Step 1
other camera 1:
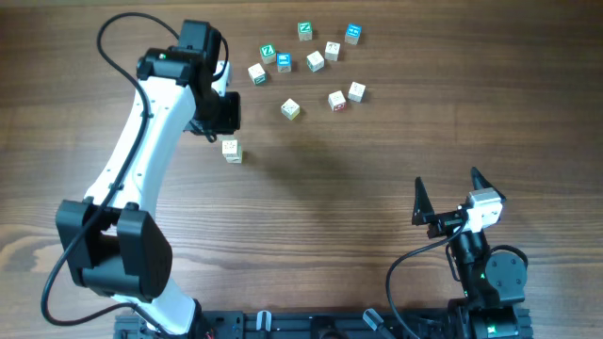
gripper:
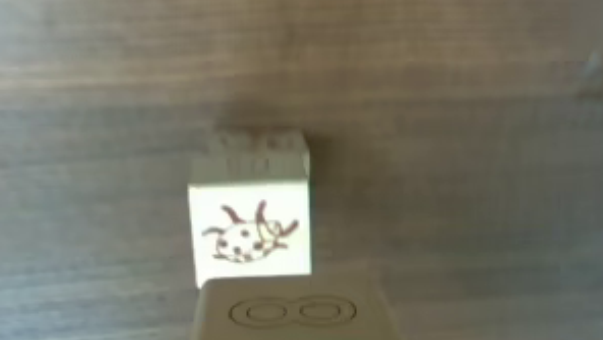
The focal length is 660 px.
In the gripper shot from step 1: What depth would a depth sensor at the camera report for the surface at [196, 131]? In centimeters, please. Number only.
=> 22.2
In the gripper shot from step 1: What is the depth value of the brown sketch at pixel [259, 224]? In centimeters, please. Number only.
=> 16.9
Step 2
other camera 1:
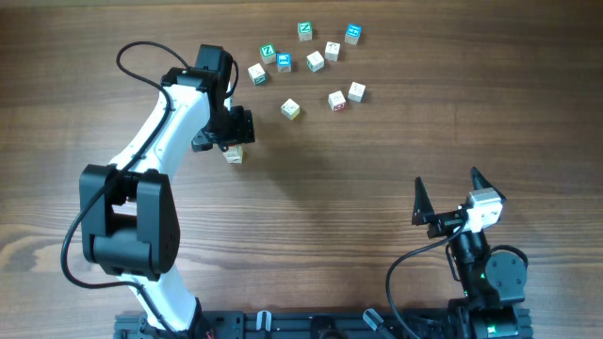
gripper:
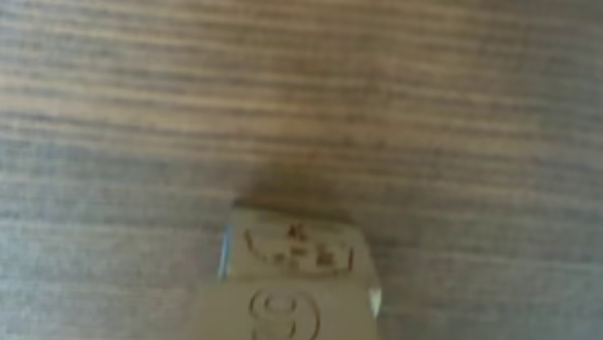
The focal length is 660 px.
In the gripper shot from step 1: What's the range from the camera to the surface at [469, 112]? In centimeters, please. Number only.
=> 22.8
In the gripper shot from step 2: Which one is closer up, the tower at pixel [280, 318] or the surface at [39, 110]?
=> tower at pixel [280, 318]
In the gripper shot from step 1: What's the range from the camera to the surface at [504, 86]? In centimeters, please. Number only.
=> 22.6
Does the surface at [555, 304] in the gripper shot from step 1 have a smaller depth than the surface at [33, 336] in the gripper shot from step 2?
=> no
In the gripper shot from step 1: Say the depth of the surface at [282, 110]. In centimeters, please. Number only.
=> 22.2
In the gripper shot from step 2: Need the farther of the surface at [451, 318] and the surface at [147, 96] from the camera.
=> surface at [451, 318]
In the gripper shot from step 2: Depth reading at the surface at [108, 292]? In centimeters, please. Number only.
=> 15.6
